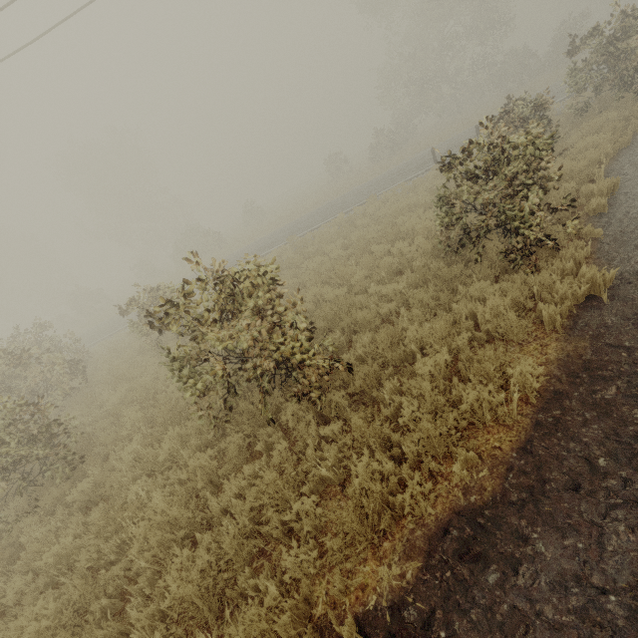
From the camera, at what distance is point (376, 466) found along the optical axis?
3.57 metres

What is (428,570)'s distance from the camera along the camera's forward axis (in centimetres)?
297

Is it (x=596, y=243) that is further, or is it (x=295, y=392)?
(x=596, y=243)

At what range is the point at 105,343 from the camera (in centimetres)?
1752

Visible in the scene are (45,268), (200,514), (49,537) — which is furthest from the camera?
(45,268)

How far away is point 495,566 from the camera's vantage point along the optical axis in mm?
2789

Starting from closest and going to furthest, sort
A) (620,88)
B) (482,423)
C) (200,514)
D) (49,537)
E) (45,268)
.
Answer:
(482,423)
(200,514)
(49,537)
(620,88)
(45,268)

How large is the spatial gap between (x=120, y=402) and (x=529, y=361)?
999 cm

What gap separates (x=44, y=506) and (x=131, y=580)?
3.64 metres

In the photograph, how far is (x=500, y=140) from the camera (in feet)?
17.6

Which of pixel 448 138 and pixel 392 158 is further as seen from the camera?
pixel 392 158

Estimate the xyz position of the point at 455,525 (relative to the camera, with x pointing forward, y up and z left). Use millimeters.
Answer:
(3176, -2059, -1355)

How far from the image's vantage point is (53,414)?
11.4 metres

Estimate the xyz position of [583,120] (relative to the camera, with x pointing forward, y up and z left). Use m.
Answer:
(11.99, 7.48, -9.95)

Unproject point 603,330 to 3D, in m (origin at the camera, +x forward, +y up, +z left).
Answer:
(4.27, -0.15, -3.81)

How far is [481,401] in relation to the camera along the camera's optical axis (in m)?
3.68

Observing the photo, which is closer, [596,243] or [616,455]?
[616,455]

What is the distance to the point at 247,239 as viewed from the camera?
27.4 metres

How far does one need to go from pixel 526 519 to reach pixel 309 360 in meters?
3.00

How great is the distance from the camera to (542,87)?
24.4m
